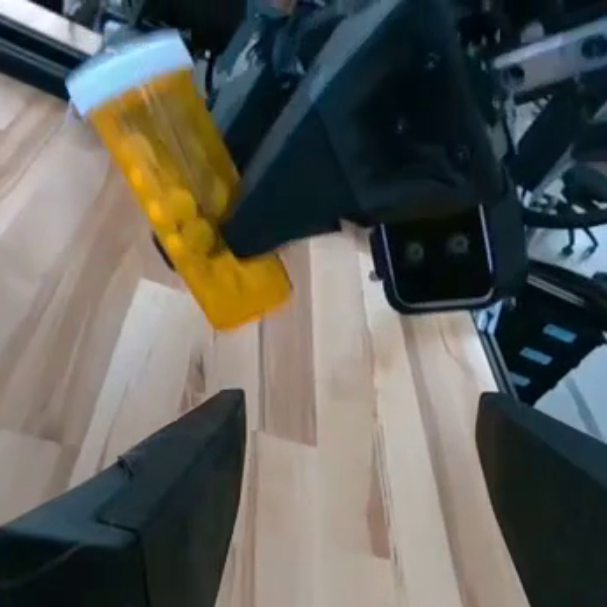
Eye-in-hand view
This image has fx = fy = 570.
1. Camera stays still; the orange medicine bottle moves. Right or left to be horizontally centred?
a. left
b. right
b. right
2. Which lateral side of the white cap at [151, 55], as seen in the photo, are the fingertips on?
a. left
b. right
b. right
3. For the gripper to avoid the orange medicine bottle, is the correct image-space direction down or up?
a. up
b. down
b. down
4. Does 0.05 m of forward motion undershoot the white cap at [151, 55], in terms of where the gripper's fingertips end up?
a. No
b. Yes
a. No
